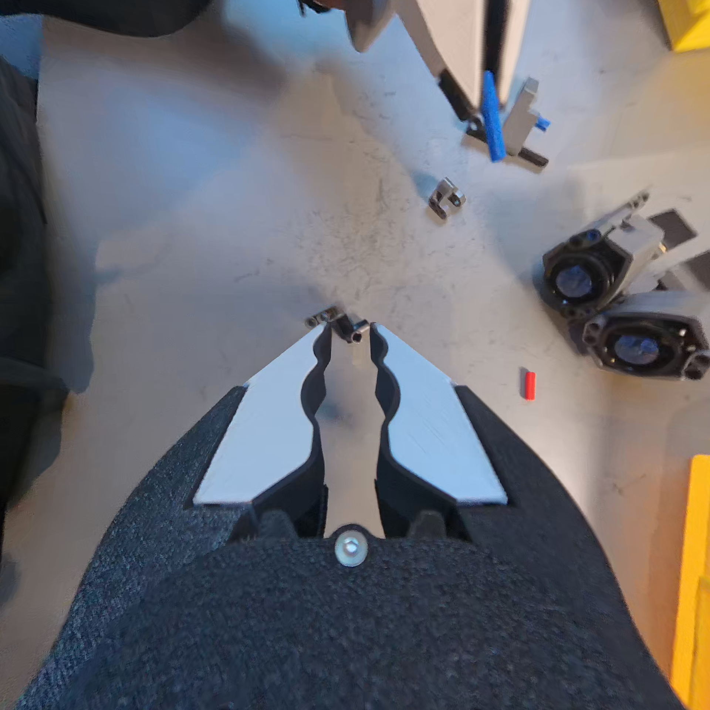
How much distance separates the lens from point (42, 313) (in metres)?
0.161

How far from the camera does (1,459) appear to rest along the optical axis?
144 mm

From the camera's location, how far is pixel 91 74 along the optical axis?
19.1 centimetres

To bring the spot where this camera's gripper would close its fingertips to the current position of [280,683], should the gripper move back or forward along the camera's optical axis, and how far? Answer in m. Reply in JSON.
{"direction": "back", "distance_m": 0.115}

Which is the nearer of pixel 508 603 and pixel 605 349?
pixel 508 603

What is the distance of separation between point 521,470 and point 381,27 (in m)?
0.153

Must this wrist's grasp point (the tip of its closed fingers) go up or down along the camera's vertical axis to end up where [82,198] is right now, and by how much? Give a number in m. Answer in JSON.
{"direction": "up", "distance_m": 0.081}

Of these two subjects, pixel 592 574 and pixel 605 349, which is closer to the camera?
pixel 592 574

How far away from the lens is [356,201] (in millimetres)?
184

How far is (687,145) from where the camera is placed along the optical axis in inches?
7.46

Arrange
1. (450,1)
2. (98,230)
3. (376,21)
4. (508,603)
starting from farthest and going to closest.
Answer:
(98,230) → (376,21) → (450,1) → (508,603)

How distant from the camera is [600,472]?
16.7 centimetres

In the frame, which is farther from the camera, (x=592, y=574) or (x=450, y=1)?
(x=450, y=1)

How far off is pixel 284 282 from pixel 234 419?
11.3 cm

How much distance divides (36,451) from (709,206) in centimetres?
42.2

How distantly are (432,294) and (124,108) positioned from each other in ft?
0.744

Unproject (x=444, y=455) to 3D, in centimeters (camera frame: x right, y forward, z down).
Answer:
(2.2, 7.3, 2.4)

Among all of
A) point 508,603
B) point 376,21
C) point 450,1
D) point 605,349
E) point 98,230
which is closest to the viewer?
point 508,603

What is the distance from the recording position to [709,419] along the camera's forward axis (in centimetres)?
17.1

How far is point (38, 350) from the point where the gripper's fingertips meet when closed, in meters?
0.170

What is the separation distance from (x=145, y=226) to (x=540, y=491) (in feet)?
0.753

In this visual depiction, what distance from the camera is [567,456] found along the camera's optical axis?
6.60 inches

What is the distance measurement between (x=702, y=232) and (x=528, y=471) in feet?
0.760

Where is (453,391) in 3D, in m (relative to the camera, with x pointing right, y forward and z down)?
(0.031, 0.093, 0.011)

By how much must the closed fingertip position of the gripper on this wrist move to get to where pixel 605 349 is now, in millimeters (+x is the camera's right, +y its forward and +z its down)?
(131, 4, 12)

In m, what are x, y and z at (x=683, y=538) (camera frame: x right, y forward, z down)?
(0.180, 0.163, 0.100)

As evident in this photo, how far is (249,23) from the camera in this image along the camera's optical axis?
0.196m
